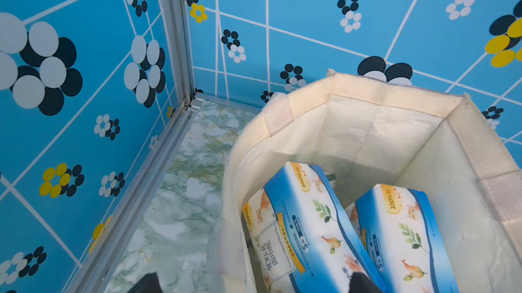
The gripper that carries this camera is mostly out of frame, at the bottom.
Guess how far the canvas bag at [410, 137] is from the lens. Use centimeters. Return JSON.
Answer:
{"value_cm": 31.0}
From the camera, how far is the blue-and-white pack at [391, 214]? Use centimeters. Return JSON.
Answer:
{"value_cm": 24.5}
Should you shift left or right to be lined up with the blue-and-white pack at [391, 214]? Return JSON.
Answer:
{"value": "right"}
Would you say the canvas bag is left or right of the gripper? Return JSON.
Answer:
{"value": "right"}
